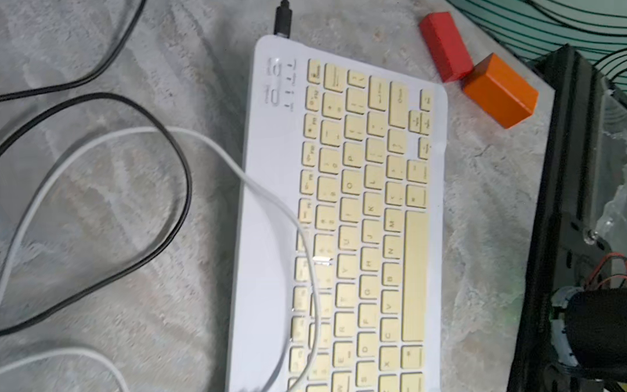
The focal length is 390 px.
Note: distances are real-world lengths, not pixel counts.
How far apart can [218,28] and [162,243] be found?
0.157m

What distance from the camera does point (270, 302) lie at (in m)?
0.230

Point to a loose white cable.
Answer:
(132, 129)

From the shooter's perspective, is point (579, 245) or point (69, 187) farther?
point (579, 245)

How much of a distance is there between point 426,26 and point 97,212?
32.1 centimetres

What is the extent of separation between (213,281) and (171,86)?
0.416 ft

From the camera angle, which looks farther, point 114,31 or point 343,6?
point 343,6

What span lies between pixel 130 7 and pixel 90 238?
153 mm

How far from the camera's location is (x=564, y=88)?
450 millimetres

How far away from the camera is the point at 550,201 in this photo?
1.279ft

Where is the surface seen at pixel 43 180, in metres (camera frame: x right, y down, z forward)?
(-0.155, -0.008, 0.214)

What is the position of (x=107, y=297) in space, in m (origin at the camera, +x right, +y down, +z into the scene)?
(-0.117, 0.054, 0.212)

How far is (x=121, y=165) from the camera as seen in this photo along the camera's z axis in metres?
0.234

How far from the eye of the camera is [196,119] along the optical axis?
263 mm

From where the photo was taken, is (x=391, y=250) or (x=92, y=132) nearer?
(x=92, y=132)

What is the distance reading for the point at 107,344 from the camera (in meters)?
0.205

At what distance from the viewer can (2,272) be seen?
19.4cm

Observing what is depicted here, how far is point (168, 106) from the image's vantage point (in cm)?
25.7
